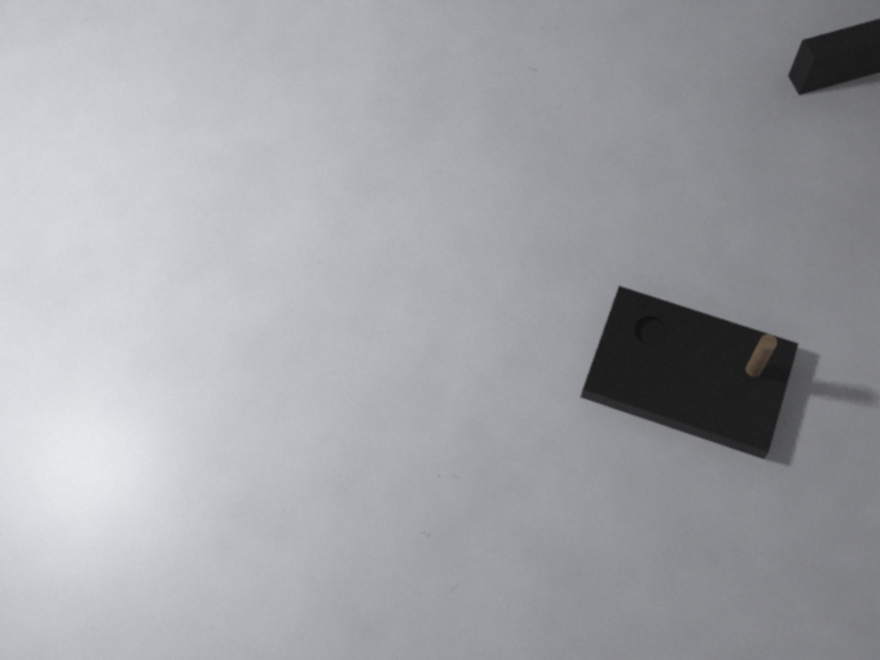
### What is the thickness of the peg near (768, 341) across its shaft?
about 0.01 m

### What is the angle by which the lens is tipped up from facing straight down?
about 26 degrees

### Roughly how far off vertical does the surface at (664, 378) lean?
about 90 degrees

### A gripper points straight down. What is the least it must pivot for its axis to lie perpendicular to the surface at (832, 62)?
about 90 degrees

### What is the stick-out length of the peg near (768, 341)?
about 0.04 m

